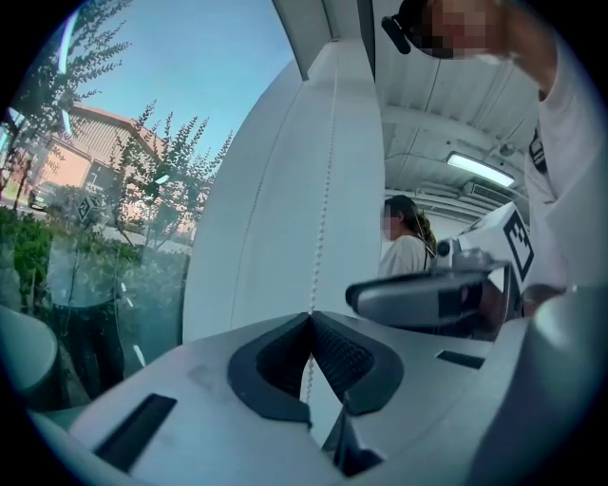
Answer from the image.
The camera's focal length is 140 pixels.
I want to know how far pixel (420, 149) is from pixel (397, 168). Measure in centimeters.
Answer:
roughly 56.2 cm
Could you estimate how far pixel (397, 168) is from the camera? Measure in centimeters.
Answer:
roughly 216.7 cm
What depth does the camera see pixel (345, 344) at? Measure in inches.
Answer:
roughly 2.6 in
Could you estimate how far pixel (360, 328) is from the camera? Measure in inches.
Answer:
roughly 2.8 in
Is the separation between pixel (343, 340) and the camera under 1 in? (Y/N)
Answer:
N
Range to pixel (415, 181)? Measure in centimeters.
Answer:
roughly 227.6 cm
